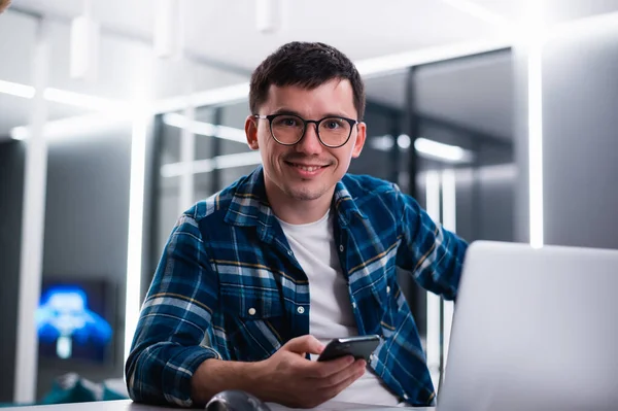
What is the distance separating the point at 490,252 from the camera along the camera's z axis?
101 centimetres

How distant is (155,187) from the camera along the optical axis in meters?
5.19

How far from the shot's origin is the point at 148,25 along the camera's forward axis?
4.76 meters

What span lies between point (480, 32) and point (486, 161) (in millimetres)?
904

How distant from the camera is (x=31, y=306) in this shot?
4195 mm

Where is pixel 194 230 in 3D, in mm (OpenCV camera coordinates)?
(-238, 51, 1394)

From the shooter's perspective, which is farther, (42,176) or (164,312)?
(42,176)

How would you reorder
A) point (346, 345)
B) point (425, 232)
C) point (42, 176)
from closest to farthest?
point (346, 345) < point (425, 232) < point (42, 176)

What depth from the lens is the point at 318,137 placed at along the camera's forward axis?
139 centimetres

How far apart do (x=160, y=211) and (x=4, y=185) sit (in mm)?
1318

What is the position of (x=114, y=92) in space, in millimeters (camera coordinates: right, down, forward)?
(-1402, -818, 4859)

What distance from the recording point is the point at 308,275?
150 centimetres

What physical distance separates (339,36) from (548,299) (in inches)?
163

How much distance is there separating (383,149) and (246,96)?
1.21 meters

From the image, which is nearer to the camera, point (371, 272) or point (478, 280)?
point (478, 280)

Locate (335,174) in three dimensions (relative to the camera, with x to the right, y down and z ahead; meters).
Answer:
(0.06, -0.07, 1.46)

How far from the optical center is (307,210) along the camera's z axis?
1540 mm

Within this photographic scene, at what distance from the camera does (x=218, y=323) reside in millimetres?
1445

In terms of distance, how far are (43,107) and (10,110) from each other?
0.72ft

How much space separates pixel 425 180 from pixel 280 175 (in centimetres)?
363

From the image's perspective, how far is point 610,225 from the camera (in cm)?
409

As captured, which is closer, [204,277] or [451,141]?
[204,277]

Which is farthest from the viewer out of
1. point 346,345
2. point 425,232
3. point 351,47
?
point 351,47
